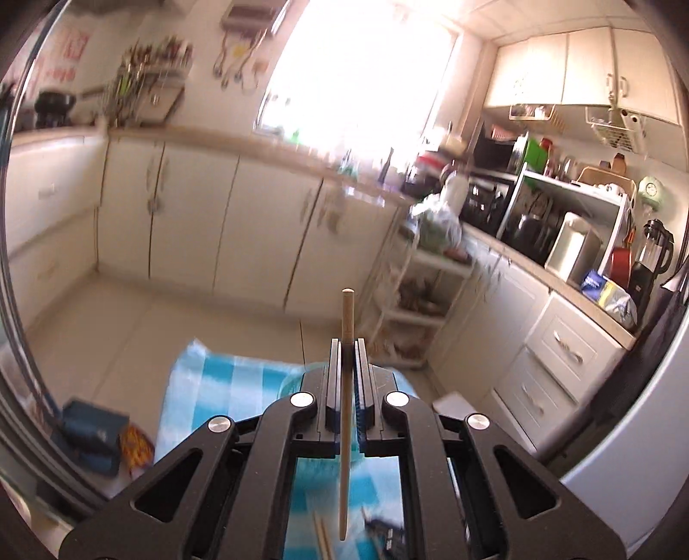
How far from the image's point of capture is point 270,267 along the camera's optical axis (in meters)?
1.197

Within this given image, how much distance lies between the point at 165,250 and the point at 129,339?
457mm

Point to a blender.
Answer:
(655,254)

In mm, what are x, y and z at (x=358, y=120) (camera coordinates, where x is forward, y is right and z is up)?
(1478, 99, 1018)

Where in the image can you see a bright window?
[358,65]

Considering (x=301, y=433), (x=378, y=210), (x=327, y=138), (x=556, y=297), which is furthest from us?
(x=327, y=138)

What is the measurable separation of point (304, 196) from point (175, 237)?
0.629m

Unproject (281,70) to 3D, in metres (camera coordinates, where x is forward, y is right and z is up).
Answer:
(1.227, -0.375, 1.298)

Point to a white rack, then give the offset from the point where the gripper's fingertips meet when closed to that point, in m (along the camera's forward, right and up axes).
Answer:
[414,293], offset (1.037, 0.323, -0.026)

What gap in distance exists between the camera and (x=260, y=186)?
1029 mm

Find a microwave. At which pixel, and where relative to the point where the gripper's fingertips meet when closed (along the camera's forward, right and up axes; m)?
[494,152], offset (1.207, 0.960, 0.841)

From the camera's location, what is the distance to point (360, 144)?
1.544m

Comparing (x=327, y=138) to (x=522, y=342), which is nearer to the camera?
(x=522, y=342)

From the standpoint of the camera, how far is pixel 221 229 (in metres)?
1.072

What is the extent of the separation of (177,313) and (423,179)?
62.27 inches

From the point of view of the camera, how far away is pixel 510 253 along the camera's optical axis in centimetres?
93.2

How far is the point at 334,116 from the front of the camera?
1.445m

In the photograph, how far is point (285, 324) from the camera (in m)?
1.332

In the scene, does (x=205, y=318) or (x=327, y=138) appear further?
(x=327, y=138)

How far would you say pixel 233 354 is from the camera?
1.014 m

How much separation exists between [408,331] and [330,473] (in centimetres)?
108.6
